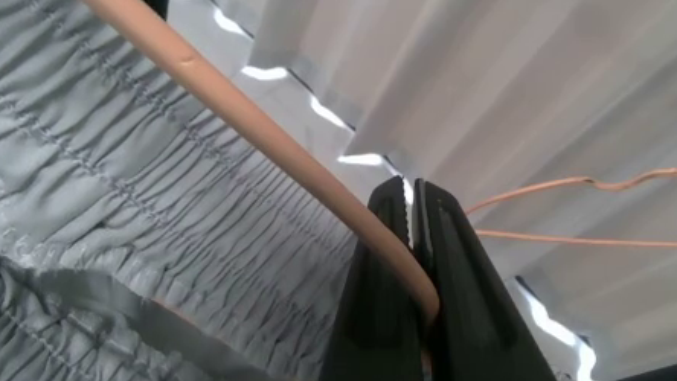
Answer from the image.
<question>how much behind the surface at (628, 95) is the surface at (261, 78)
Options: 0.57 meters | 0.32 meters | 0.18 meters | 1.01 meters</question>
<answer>0.57 meters</answer>
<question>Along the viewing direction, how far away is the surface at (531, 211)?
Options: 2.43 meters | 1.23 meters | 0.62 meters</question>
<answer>1.23 meters</answer>
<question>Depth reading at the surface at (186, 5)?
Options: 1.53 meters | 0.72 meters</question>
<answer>1.53 meters</answer>
